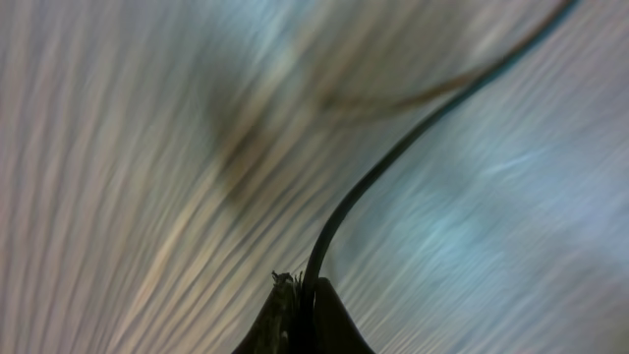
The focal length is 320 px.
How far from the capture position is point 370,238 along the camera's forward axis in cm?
15.2

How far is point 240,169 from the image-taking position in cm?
14.0

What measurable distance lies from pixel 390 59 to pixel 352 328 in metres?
0.097

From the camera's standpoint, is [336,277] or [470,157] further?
[336,277]

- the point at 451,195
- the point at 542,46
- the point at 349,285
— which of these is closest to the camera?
the point at 542,46

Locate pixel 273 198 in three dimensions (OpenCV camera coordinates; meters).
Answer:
(-0.017, 0.010, 0.145)

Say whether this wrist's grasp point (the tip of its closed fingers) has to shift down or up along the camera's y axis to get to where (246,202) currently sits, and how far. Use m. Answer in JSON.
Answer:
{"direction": "up", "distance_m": 0.023}

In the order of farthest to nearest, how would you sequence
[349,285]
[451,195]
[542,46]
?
[349,285] → [451,195] → [542,46]

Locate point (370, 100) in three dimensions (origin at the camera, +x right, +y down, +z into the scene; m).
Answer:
(0.023, -0.030, 0.127)

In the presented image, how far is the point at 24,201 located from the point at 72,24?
0.088 meters

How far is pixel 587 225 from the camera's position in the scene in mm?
146

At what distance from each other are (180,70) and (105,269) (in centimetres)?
11.3

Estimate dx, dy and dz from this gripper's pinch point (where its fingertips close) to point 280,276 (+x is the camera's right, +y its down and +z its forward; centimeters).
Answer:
(-1.6, 1.6, 6.7)

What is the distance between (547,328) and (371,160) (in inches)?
5.51

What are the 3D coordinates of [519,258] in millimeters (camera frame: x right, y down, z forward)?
(101, 40, 154)

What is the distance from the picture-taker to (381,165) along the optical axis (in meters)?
0.137

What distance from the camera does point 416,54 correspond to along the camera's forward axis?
4.72 inches

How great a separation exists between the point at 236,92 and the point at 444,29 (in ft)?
0.270

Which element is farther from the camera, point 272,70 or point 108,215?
point 108,215

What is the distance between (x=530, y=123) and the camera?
0.128 m

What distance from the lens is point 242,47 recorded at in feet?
0.396

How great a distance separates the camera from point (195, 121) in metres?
0.132

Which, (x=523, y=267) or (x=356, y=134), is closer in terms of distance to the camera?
(x=356, y=134)

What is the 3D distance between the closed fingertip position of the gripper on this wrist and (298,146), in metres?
0.062

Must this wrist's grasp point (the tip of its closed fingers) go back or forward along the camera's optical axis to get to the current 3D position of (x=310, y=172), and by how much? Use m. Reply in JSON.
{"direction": "forward", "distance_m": 0.045}

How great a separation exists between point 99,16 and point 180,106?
0.138 feet

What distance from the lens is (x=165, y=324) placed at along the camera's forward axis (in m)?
0.177
